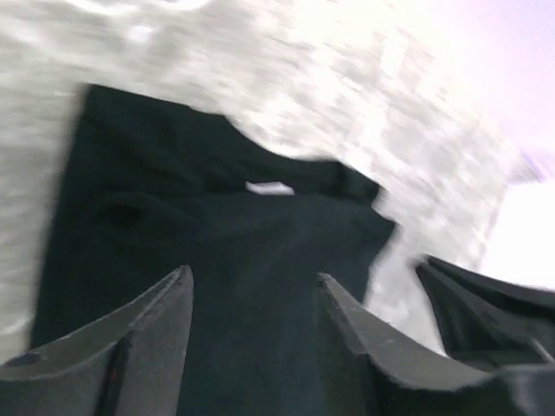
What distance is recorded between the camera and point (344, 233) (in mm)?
394

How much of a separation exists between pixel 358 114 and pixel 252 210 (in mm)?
138

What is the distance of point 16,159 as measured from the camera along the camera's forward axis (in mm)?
223

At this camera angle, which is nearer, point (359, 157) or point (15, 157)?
point (15, 157)

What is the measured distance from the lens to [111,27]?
0.240 meters

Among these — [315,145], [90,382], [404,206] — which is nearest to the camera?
[90,382]

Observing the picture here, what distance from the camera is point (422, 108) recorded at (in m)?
0.457

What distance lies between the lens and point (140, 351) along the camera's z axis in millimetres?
90

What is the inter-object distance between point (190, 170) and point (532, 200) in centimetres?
63.2

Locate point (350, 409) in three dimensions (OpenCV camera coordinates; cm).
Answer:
(1.4, 3.8, 8.1)

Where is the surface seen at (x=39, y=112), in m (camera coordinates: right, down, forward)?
(-0.123, -0.049, 0.225)

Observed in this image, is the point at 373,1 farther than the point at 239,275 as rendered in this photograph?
Yes

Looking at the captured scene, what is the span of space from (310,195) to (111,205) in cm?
16.7

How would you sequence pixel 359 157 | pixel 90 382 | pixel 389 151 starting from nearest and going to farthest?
pixel 90 382 < pixel 359 157 < pixel 389 151

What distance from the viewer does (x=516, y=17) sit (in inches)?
14.84

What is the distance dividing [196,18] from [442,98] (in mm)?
306

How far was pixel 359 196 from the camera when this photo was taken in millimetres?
404

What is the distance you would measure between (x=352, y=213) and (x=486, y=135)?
0.927ft

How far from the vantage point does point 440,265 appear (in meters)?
0.355

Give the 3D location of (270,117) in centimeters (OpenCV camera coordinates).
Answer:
(-0.5, -6.7, 32.7)

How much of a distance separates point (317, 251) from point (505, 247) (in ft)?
1.543

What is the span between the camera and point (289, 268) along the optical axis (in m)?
0.367

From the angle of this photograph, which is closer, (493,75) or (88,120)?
(88,120)
